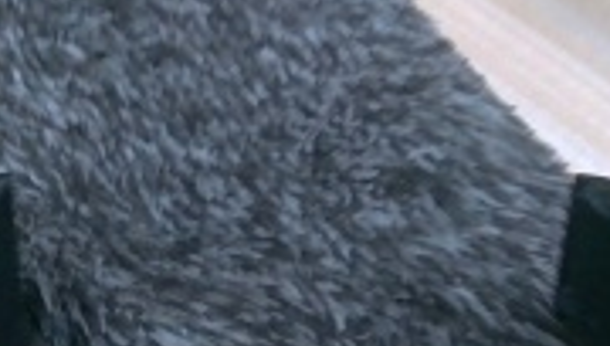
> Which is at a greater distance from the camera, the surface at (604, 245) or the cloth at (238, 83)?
The cloth at (238, 83)
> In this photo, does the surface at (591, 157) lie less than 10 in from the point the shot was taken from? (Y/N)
Y
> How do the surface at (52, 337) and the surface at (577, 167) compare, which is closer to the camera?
The surface at (52, 337)
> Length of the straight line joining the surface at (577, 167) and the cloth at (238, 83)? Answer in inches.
2.7 in
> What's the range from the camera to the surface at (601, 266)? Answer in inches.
3.3 in
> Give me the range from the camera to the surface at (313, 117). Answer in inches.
4.2 in
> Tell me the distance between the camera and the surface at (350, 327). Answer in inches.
3.6 in
